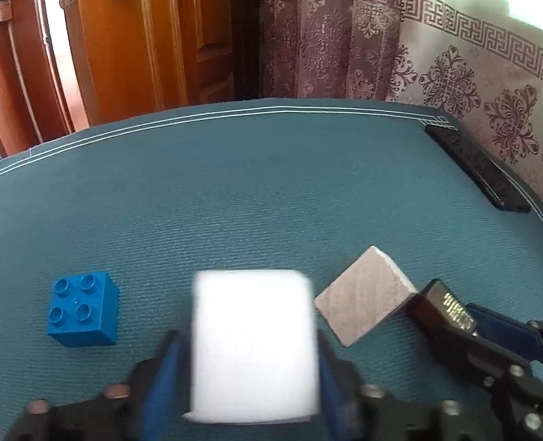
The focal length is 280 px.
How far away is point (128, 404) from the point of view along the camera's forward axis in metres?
0.06

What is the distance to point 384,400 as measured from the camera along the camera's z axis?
0.218 feet

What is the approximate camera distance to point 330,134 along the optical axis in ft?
0.91

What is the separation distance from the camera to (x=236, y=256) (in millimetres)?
155

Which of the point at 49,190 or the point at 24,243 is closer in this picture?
the point at 24,243

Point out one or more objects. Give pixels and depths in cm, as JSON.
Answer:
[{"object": "blue toy brick", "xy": [83, 309], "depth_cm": 10.1}, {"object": "wooden wedge block", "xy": [364, 300], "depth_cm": 11.9}, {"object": "white sponge", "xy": [255, 364], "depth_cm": 8.7}]

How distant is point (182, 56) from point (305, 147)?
0.38 metres

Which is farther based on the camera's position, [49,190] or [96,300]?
[49,190]

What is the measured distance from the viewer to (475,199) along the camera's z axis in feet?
0.73

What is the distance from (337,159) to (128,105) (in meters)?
0.32

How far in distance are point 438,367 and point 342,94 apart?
442 mm

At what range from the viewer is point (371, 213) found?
19.1 cm

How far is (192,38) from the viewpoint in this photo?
46.9 centimetres

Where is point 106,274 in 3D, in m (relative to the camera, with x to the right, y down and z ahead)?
(-0.078, 0.023, 0.115)

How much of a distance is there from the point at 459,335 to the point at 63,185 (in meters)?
0.30

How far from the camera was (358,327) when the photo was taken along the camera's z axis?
117 mm

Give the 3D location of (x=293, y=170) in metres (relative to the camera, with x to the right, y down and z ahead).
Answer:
(0.017, -0.040, 0.222)

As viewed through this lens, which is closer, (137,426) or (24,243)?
(137,426)
